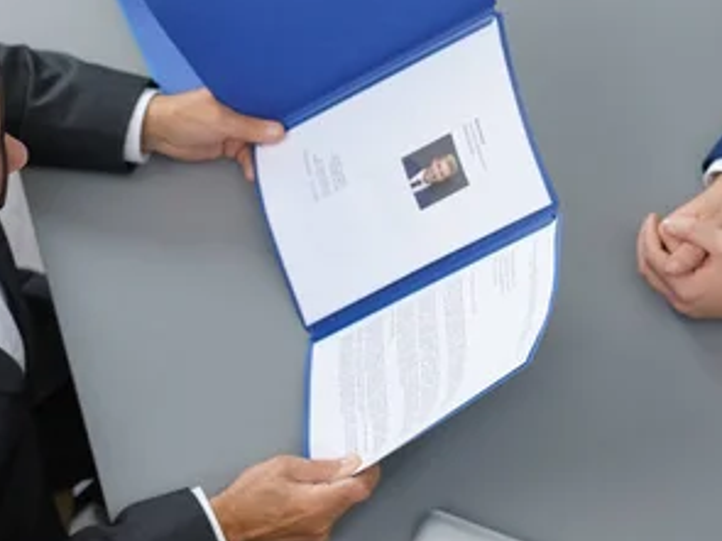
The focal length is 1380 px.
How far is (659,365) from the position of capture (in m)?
1.37

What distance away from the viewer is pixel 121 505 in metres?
1.38

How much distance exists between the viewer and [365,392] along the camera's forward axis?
4.43 ft

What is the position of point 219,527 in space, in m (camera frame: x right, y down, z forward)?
(-0.13, 0.24, 1.31)

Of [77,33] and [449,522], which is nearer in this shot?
[449,522]

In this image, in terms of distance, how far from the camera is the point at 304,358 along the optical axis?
141cm

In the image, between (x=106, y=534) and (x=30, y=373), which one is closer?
(x=106, y=534)

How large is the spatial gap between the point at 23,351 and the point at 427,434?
1.73 ft

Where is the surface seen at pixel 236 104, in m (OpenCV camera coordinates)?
(-0.14, -0.18, 1.50)

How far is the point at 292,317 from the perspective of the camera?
143 cm

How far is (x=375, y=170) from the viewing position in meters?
1.46

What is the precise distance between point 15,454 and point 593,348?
26.3 inches

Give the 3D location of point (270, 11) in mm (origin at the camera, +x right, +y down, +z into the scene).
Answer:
(-94, -269, 1428)

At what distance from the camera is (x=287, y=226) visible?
1.47m

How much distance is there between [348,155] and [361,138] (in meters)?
0.02

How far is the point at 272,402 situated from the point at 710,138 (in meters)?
0.55

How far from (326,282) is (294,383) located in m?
0.11

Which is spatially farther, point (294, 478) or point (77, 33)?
point (77, 33)

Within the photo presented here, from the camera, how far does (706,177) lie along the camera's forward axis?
1464 mm

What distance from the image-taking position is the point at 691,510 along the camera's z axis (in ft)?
4.25

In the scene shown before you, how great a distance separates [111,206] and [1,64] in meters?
0.21
